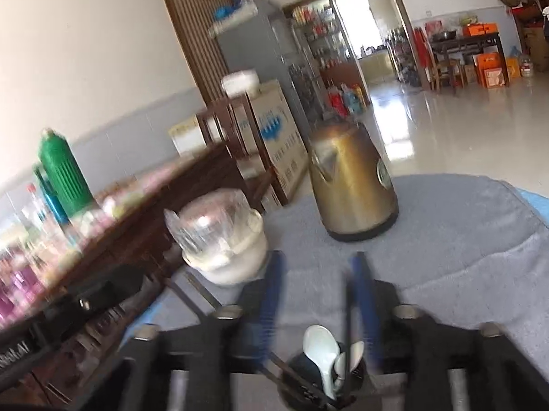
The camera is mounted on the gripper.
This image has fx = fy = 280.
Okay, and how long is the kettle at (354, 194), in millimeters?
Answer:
Approximately 209 mm.
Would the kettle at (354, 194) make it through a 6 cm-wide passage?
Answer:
no
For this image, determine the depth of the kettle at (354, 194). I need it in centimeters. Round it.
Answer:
It's about 47 cm away.
